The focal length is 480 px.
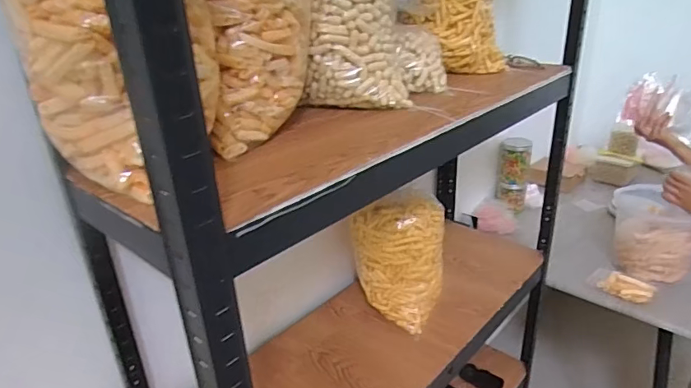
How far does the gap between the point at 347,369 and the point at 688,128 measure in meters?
1.10

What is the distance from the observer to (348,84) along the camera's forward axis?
27.85 inches

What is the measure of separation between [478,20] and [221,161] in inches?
22.56

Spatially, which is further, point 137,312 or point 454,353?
point 454,353

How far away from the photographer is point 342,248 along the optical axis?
1.07 m

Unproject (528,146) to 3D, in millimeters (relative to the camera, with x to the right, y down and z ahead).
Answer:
(551, -143, 1444)

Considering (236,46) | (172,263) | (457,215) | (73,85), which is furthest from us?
(457,215)

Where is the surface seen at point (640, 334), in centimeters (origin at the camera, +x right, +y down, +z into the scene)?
(99.6, 47.4, 161.9)

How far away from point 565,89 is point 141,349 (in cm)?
89.6

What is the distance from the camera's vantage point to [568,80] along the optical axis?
939mm

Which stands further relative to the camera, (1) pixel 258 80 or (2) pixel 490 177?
(2) pixel 490 177

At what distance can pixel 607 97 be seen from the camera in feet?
6.36

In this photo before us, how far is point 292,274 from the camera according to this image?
3.363 feet

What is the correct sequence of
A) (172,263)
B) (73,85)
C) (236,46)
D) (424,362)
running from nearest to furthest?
(172,263) → (73,85) → (236,46) → (424,362)

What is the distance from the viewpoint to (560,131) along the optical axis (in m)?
1.03

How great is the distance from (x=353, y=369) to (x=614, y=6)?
5.690ft

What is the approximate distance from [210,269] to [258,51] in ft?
0.95

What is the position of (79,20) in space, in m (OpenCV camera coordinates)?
(-0.238, -0.155, 0.428)

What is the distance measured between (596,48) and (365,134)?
1.69 m

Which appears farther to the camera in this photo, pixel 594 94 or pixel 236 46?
pixel 594 94

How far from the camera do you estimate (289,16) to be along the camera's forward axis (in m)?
0.60

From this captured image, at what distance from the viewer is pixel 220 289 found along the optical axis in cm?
42.8

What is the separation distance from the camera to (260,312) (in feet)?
3.24
